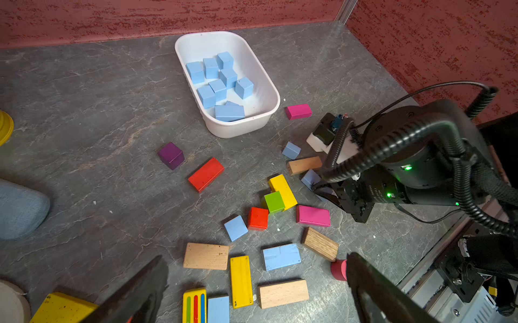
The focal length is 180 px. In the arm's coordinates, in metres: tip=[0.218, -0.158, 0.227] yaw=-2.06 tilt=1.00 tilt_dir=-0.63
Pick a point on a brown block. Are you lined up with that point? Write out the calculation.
Brown block: pixel (204, 256)
Where the gripper would land, going straight down: (228, 267)
Offset right in the picture ≈ -0.036 m
Offset up in the picture ≈ 0.012 m
Picture right, in the arm's axes = (cos(yaw), sin(yaw)) = (cos(-2.06), sin(-2.06)) = (-0.470, -0.883)
Picture up, in the arm's axes = (-sin(yaw), cos(yaw)) = (0.883, -0.470)
Move = offset right * picture right + offset up * picture up = -0.036 * (-0.470, -0.883) + 0.012 * (0.883, -0.470) = (0.028, 0.026) m
Target = tip + move = (0.218, -0.158) + (0.028, 0.026) = (0.246, -0.132) m
Distance to move = sqrt(0.028^2 + 0.026^2) = 0.038 m
Lined up (within 0.02 m)? 0.038 >= 0.02, so no
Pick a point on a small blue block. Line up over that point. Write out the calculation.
Small blue block: pixel (207, 95)
Where the gripper would land, going straight down: (228, 267)
Offset right in the picture ≈ -0.065 m
Offset up in the picture ≈ 0.294 m
Picture right, in the arm's axes = (cos(yaw), sin(yaw)) = (cos(-2.06), sin(-2.06)) = (-0.470, -0.883)
Picture up, in the arm's axes = (-sin(yaw), cos(yaw)) = (0.883, -0.470)
Move = offset right * picture right + offset up * picture up = -0.065 * (-0.470, -0.883) + 0.294 * (0.883, -0.470) = (0.290, -0.081) m
Target = tip + move = (0.218, -0.158) + (0.290, -0.081) = (0.508, -0.239) m
Distance to move = sqrt(0.290^2 + (-0.081)^2) = 0.301 m
Already lined up (within 0.02 m)? 0.301 >= 0.02, so no
